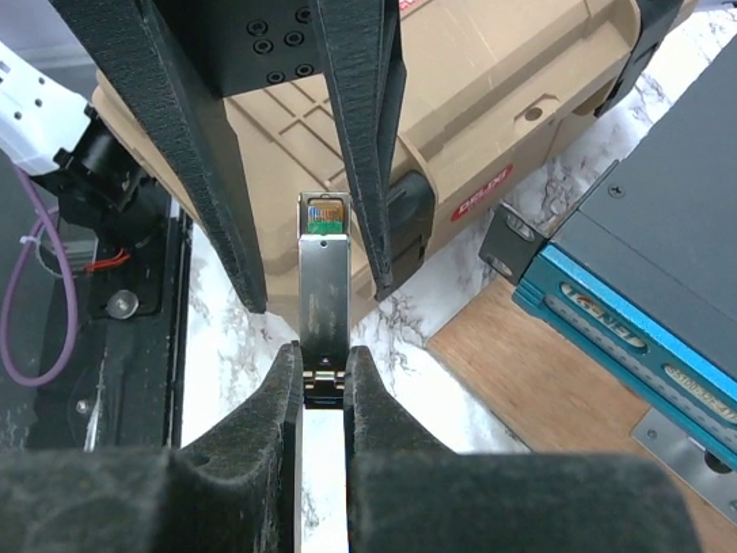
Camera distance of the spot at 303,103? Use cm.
around 33.2 centimeters

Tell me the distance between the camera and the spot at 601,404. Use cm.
around 44.8 centimeters

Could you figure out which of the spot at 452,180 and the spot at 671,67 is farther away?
the spot at 671,67

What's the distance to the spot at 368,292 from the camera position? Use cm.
around 37.6 centimeters

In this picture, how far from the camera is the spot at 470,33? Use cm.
around 35.1 centimeters

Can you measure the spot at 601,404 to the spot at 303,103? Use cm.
around 34.1 centimeters

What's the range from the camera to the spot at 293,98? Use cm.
around 33.5 centimeters

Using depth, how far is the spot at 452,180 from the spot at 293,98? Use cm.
around 11.4 centimeters

